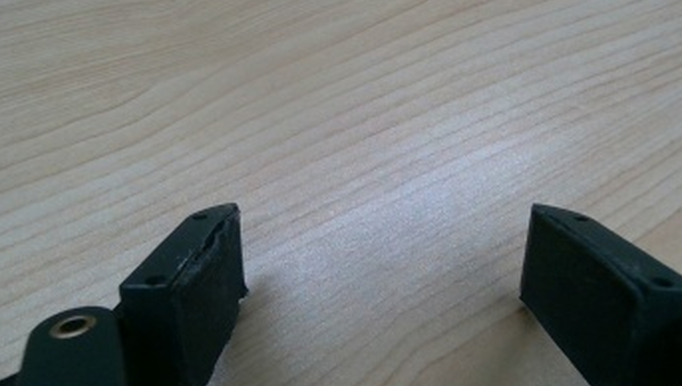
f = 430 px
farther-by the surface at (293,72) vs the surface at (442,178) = 2.5 cm
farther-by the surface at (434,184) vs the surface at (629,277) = 6.2 cm
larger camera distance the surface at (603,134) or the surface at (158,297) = the surface at (603,134)
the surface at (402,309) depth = 10.5 cm
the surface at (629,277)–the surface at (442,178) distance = 6.6 cm
